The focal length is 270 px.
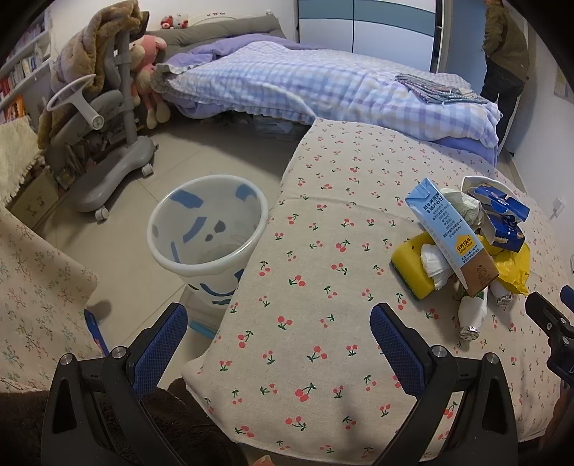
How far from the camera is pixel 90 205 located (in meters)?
0.71

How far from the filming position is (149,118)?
3.887 feet

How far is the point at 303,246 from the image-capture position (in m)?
0.25

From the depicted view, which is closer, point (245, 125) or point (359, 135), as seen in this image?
point (359, 135)

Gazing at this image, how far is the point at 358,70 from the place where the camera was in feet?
1.62

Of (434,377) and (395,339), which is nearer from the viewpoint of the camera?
(434,377)

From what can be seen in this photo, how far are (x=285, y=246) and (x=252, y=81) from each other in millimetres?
749

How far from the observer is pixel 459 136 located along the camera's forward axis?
1.157ft

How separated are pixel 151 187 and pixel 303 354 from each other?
97.7 cm

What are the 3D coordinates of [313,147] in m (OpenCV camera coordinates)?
(0.063, -0.186, 0.401)

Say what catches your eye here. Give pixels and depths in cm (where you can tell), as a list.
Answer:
- grey chair (104, 118)
- white bin (208, 229): 44.5 cm
- milk carton (448, 233): 16.1 cm
- bed (323, 86): 54.2 cm

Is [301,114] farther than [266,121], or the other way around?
[266,121]

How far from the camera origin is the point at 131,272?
609 millimetres

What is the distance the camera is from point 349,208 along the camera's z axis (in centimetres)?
28.2

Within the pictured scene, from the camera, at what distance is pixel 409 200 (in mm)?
199

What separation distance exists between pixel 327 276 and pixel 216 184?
255mm

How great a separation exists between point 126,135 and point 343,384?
1398 millimetres

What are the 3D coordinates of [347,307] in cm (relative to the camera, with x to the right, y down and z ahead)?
(6.5, 6.2, 20.4)
